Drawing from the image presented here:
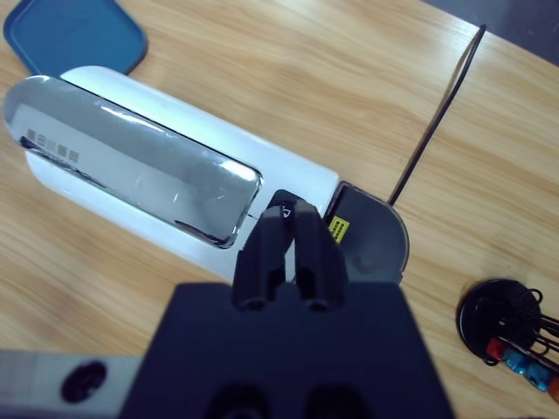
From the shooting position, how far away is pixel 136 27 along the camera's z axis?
380mm

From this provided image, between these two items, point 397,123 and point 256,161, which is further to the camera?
point 397,123

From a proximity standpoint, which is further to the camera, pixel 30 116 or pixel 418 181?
pixel 418 181

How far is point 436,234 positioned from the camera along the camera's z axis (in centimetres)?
35.1

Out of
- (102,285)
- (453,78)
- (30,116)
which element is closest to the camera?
(30,116)

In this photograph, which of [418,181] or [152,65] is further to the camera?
[152,65]

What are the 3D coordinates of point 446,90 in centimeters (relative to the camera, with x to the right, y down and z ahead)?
(22.0, -18.0, 35.3)

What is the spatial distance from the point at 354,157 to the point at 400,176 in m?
0.068

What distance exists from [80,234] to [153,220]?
32.3 centimetres

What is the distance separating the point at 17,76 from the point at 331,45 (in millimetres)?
499

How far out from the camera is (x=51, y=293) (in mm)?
385

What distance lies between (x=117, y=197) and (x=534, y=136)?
0.489 m

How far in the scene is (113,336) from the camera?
37.8cm

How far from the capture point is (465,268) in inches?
13.70

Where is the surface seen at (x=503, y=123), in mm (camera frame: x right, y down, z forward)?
(295, -133, 347)

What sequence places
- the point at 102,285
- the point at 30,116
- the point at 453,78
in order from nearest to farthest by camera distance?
the point at 30,116 → the point at 453,78 → the point at 102,285

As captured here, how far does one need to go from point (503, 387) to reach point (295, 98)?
1.612 feet

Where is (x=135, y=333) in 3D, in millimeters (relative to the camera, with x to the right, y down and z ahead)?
(-219, 162, 375)

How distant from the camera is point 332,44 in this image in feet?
1.207

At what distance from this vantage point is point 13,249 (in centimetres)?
39.1

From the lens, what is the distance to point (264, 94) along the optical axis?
37.2 centimetres

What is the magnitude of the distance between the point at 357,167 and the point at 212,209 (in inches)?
10.44

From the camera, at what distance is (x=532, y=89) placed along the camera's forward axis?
1.131 feet
